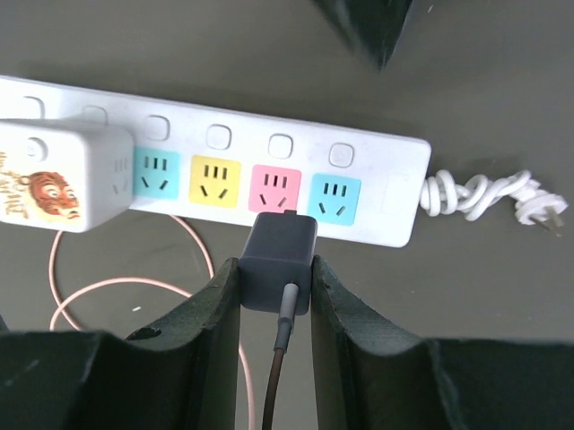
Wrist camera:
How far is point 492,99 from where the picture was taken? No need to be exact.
I'd estimate 26cm.
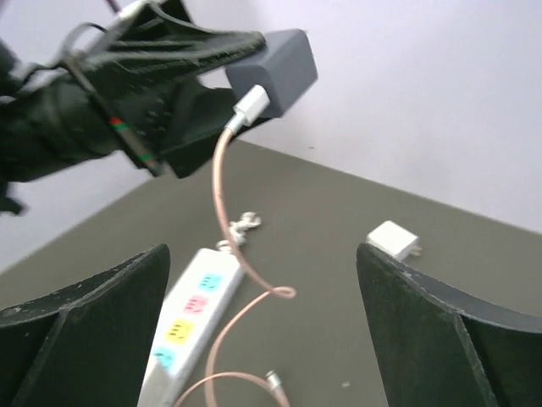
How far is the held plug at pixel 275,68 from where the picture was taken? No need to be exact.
I'd estimate 14cm.
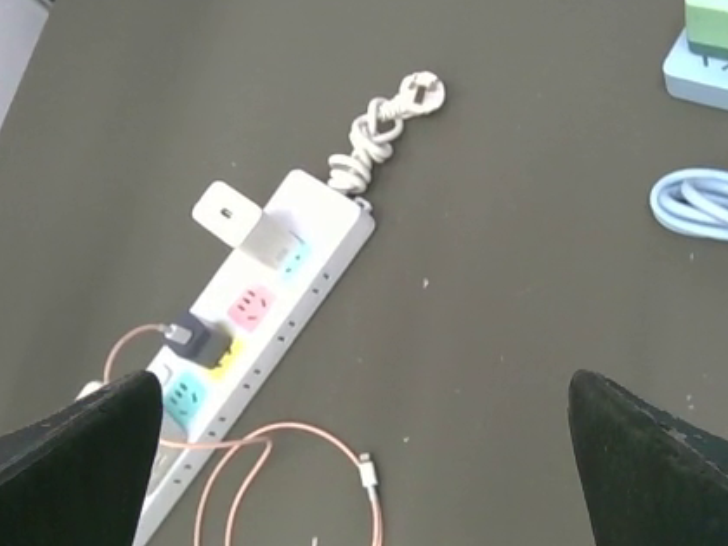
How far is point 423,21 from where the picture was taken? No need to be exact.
I'd estimate 57cm.
